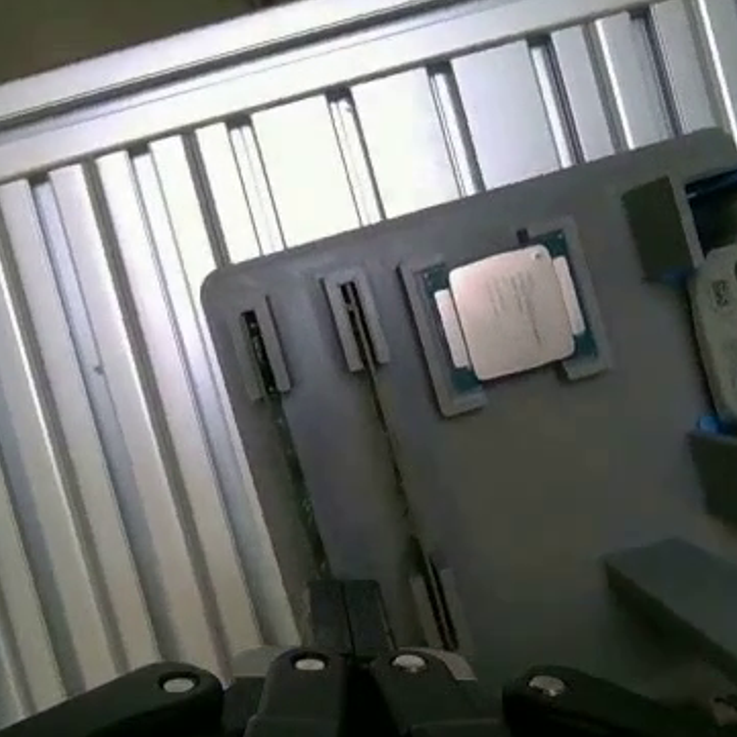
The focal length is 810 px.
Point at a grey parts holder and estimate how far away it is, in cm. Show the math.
Position in the image: (537, 478)
Endpoints: (267, 521), (708, 398)
Size in pixels = sqrt((708 - 267)**2 + (521 - 398)**2) = 458 px
Real size ~ 17.2 cm
Distance from the camera = focal length * real size / size in pixels = 810 * 17.2 / 458 = 30.4 cm
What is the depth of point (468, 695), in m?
0.102
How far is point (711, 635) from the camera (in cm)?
21.8
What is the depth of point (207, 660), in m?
0.312
